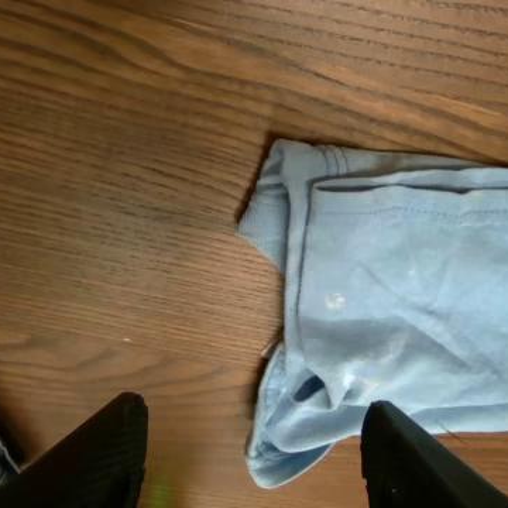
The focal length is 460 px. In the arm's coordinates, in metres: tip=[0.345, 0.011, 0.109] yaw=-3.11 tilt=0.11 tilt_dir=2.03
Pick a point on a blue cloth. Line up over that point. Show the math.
Blue cloth: pixel (497, 295)
Going straight down, the gripper lands at: (244, 189)
Gap right in the image ~ 0.126 m
Gap up in the image ~ -0.057 m
Image right, in the arm's axes = (cos(yaw), sin(yaw)) = (cos(-3.11), sin(-3.11)) = (-1.000, -0.032)
Image up, in the arm's axes = (-sin(yaw), cos(yaw)) = (0.032, -1.000)
Move = gap right * image right + gap up * image up = 0.126 * (-1.000, -0.032) + (-0.057) * (0.032, -1.000) = (-0.128, 0.053) m
Target = tip + move = (0.345, 0.011) + (-0.128, 0.053) = (0.217, 0.064) m
Distance to move = sqrt((-0.128)**2 + 0.053**2) = 0.139 m
Lined up already (within 0.02 m)? 0.139 >= 0.02, so no
